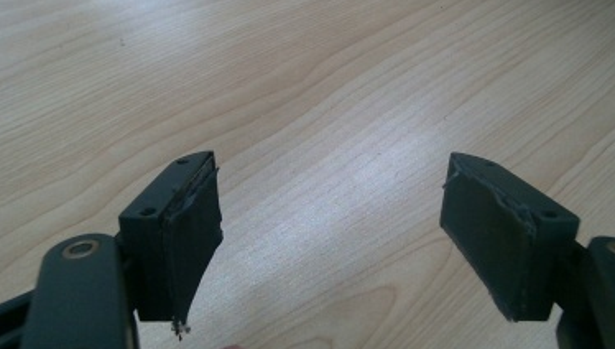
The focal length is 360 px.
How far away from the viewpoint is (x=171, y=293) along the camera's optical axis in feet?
0.250

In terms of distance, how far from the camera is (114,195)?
17.4 cm

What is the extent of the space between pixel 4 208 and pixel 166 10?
0.151 meters

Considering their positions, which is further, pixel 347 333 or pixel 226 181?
pixel 226 181

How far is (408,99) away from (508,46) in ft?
0.295

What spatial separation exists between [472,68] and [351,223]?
0.135 metres

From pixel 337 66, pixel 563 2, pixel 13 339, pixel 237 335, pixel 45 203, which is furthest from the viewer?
pixel 563 2

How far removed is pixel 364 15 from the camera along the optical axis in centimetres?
24.5

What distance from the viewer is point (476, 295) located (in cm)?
16.0

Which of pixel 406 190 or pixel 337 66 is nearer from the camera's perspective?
pixel 406 190

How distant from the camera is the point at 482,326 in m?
0.154

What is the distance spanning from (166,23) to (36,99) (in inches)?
3.46

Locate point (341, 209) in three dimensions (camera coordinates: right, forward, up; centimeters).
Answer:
(1.7, 17.7, -1.8)

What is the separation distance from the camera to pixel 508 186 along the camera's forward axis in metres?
0.085

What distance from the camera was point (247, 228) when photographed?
17.0 cm

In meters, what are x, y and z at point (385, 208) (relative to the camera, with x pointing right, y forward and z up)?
(0.039, 0.178, -0.017)

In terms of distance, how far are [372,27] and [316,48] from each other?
4.4cm

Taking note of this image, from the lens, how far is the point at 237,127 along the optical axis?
19.6cm

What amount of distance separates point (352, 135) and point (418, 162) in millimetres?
38

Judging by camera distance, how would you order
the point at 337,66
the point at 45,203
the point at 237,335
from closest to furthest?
the point at 237,335
the point at 45,203
the point at 337,66

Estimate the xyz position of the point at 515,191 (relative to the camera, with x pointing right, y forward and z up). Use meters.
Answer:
(0.048, 0.082, -0.004)

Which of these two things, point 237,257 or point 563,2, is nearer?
point 237,257

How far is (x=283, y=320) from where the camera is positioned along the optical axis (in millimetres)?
151
